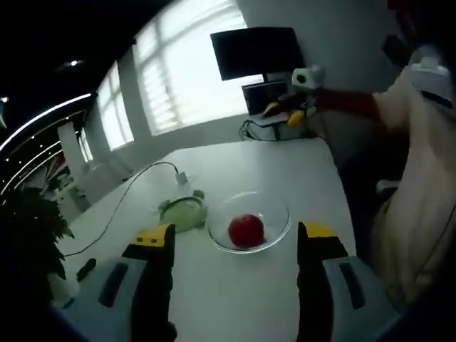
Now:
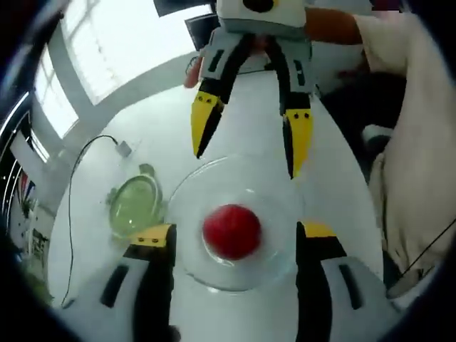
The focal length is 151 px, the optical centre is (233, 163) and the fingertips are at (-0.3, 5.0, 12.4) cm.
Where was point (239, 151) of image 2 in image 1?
[268, 190]
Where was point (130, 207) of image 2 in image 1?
[179, 214]
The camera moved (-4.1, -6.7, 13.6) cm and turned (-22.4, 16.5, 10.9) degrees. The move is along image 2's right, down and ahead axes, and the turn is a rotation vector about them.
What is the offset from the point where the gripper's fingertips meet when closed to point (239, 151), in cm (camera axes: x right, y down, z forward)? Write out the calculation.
In image 1: (268, 190)
Lens distortion: too large to triangulate
Depth ~ 29.7 cm
Right of the camera = (x - centre x) * depth / focal length = (239 - 233) * 29.7 / 151 = 1.2 cm
Down from the camera = (y - centre y) * depth / focal length = (151 - 163) * 29.7 / 151 = -2.4 cm
From the fingertips = (right, down, depth) - fingertips = (1.2, -2.4, 29.7) - (-0.3, 5.0, 12.4) = (1.5, -7.4, 17.3) cm
Is that point where the fingertips would close? no
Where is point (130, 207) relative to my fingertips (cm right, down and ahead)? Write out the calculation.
In image 1: (179, 214)
Lens distortion: too large to triangulate
Depth ~ 26.4 cm
Right of the camera ~ -22.6 cm
Down from the camera ~ 9.8 cm
From the fingertips = (right, down, depth) - fingertips = (-22.6, 9.8, 26.4) - (-0.3, 5.0, 12.4) = (-22.3, 4.8, 14.0) cm
Is that point where the fingertips would close? no
